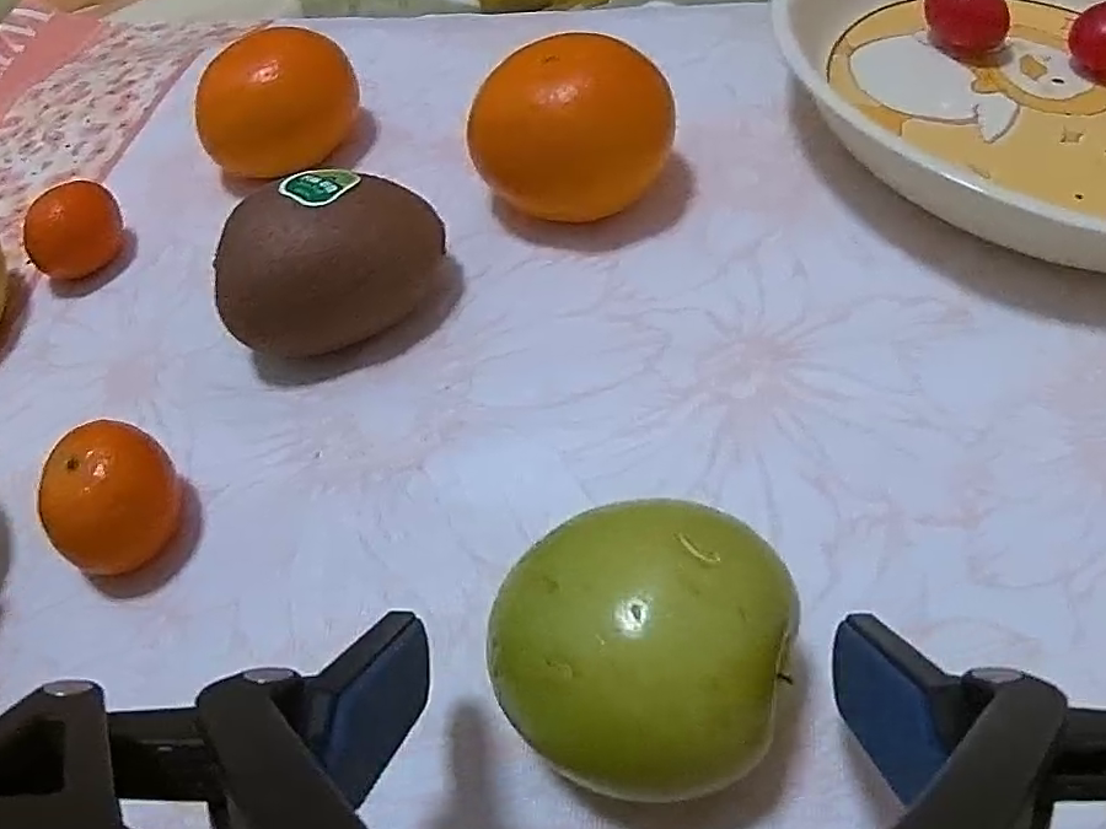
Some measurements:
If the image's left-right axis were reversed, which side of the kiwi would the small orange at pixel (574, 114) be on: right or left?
left
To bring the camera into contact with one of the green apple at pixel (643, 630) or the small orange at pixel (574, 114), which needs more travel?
the small orange
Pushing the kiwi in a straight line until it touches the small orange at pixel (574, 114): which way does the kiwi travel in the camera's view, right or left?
right
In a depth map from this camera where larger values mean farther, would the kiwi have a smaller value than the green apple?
no
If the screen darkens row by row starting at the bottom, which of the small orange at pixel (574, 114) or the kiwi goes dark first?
the kiwi
